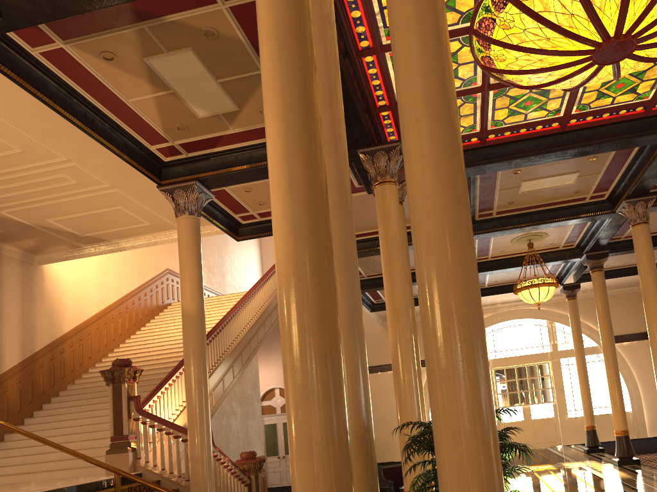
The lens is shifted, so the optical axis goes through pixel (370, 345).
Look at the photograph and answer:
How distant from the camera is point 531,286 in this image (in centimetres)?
1407

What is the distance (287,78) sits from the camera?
332 cm

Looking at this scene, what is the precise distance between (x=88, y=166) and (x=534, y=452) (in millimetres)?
18079

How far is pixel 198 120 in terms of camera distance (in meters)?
7.57

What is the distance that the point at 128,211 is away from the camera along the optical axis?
10501mm

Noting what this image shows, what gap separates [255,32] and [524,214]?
8134 mm

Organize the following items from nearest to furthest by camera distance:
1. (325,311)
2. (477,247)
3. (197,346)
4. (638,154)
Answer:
(325,311) → (197,346) → (638,154) → (477,247)

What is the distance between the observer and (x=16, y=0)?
192 inches

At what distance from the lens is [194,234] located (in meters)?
8.70

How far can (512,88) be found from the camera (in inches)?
299

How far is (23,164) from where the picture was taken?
845 centimetres

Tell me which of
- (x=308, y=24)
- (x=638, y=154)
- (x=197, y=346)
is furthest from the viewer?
(x=638, y=154)

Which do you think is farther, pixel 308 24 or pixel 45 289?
pixel 45 289

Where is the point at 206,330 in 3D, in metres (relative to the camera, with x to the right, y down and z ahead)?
(-4.41, -0.40, 14.85)

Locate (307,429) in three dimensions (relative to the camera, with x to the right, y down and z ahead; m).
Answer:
(-0.35, 0.46, 3.05)

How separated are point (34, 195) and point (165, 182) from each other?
2633 millimetres

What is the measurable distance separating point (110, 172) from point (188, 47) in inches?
142

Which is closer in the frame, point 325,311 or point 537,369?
point 325,311

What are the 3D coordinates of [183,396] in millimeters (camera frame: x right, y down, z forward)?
(-3534, 957, 10455)

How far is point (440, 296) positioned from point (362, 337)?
1.12 m

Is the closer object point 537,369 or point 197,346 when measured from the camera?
point 197,346

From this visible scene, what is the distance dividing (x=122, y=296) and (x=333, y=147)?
13011 mm

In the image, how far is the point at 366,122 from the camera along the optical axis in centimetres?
760
